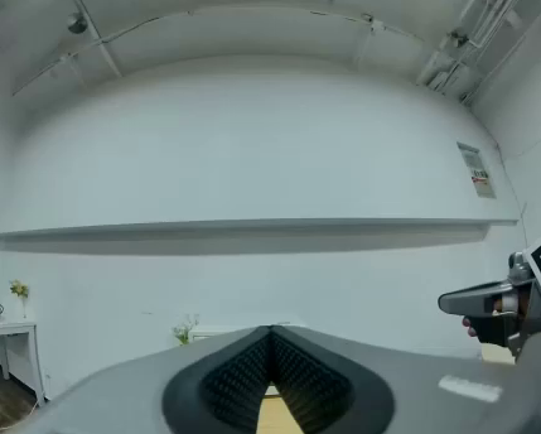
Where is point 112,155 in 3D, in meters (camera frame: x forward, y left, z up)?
(1.055, 1.064, 0.441)

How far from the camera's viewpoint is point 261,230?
3.563 feet

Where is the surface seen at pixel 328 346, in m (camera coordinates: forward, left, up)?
(0.075, -0.027, -0.060)

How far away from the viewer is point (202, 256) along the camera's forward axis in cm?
102.2

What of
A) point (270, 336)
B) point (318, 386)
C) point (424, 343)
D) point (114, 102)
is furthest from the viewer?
point (114, 102)

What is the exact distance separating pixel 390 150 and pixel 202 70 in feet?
5.27

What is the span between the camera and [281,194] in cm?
98.6

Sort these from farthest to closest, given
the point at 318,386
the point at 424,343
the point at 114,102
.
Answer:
the point at 114,102 > the point at 424,343 > the point at 318,386

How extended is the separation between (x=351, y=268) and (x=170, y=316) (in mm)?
1070

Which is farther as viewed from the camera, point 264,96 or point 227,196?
point 264,96

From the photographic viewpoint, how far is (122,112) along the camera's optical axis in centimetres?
120.1

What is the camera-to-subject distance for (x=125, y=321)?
0.87 metres

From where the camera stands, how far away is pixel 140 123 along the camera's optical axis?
115.3 centimetres

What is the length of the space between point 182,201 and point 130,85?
1.45 meters

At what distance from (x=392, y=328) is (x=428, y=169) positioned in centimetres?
109.8

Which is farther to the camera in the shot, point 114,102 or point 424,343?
point 114,102

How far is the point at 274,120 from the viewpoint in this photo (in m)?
1.16

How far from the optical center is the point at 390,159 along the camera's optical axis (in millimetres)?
1121

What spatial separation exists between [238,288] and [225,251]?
8.62 inches

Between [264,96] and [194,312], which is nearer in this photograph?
[194,312]

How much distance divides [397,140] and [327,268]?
3.399 feet

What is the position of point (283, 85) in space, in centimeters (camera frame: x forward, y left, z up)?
(130.6, -9.8, 100.0)

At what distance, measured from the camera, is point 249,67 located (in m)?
1.39
